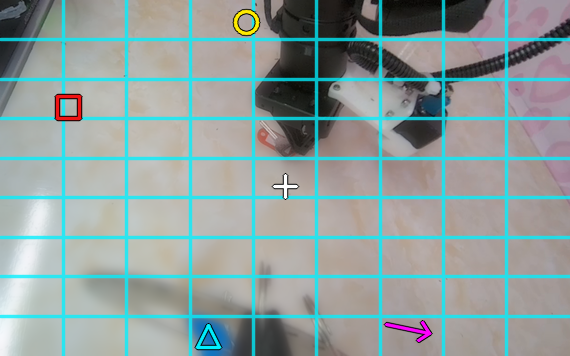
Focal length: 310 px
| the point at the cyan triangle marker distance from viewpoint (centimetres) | 24.5 |
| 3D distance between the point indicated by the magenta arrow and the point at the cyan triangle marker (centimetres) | 20.7 |
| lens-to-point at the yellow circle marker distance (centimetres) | 43.9 |
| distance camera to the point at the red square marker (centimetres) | 29.1 |
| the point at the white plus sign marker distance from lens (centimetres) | 33.6 |
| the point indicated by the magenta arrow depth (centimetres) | 31.9 |
